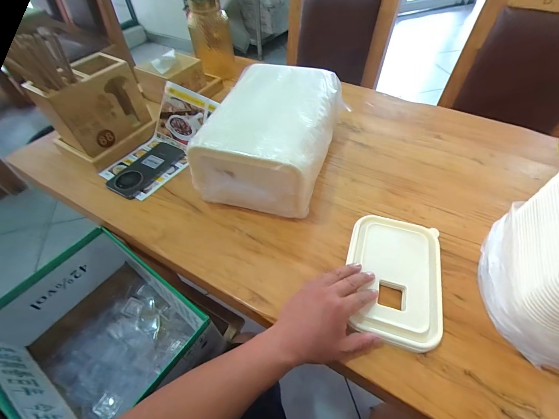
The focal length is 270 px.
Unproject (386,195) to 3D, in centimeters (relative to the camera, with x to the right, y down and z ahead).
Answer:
(20.8, -2.8, 53.4)

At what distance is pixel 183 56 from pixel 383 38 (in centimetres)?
78.8

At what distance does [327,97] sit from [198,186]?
28.8 cm

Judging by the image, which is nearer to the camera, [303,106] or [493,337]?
[493,337]

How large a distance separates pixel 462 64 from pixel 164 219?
113.1 cm

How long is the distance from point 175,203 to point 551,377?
0.604 meters

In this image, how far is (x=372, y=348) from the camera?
1.197 ft

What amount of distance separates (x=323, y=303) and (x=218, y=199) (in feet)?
0.862

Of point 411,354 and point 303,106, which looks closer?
point 411,354

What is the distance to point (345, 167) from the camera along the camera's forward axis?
1.907ft

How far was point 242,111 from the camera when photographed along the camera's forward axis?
483 mm

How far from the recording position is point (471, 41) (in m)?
0.940

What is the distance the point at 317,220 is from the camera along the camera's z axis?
1.631 ft

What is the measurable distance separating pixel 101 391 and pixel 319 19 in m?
1.372

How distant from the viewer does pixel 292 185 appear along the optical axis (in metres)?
0.424

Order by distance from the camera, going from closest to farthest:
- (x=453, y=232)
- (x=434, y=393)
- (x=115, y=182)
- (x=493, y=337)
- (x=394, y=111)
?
1. (x=434, y=393)
2. (x=493, y=337)
3. (x=453, y=232)
4. (x=115, y=182)
5. (x=394, y=111)

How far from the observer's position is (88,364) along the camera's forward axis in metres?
0.529

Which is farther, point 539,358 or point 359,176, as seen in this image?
point 359,176

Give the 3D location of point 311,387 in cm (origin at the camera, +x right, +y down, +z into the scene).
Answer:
(11.0, 60.4, 93.1)

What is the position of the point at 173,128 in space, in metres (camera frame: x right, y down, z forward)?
(-0.240, -0.184, 0.621)

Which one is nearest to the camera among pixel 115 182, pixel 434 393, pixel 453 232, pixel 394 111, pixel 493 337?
pixel 434 393

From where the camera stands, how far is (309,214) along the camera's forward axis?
50.5cm

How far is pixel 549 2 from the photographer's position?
31.39 inches
